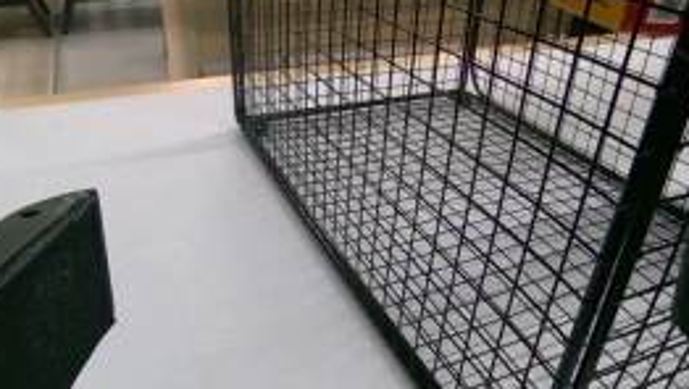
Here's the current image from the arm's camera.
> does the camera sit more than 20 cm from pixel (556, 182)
yes
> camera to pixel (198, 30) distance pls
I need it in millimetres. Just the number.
1617
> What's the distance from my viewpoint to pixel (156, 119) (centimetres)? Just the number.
44.2
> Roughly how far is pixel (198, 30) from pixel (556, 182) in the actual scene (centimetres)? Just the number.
142.5
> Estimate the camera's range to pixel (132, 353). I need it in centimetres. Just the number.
24.1
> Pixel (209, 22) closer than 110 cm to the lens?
no
